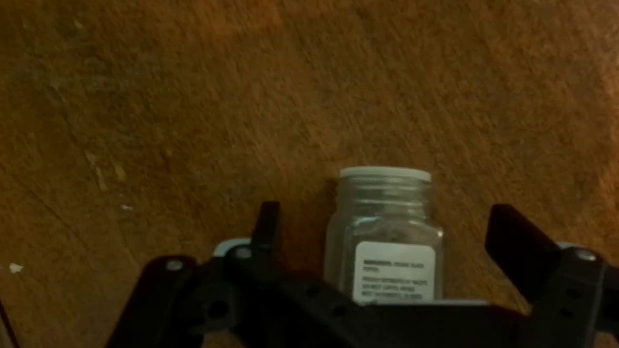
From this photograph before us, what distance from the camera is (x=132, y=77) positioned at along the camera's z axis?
0.18 m

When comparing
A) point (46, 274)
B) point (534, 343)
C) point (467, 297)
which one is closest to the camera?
point (534, 343)

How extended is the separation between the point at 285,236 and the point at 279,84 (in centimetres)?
7.3

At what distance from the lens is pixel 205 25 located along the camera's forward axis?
0.607 feet

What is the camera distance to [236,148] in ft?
0.59

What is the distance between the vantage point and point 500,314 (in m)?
0.09

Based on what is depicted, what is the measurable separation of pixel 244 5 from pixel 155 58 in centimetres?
5.0

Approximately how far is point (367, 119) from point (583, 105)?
0.12 meters

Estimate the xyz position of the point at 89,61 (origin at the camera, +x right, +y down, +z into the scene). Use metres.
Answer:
(-0.100, -0.052, 0.176)

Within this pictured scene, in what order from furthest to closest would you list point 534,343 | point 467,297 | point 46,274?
point 467,297, point 46,274, point 534,343

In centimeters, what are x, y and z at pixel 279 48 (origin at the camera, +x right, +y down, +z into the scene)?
(-1.5, -6.1, 18.9)

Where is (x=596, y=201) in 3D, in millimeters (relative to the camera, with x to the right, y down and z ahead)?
(149, 15, 201)

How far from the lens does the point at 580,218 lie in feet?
0.65

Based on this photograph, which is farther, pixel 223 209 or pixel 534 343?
pixel 223 209

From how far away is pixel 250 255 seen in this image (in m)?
0.11

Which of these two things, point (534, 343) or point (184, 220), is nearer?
point (534, 343)

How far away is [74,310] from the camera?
0.16 metres

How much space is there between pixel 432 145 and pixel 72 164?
0.552 feet

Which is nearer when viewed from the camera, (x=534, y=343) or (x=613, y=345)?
(x=534, y=343)

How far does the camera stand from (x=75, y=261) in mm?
166

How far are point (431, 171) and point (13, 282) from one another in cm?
19.3

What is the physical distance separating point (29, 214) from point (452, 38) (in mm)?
217

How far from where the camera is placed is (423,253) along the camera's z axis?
14.7cm
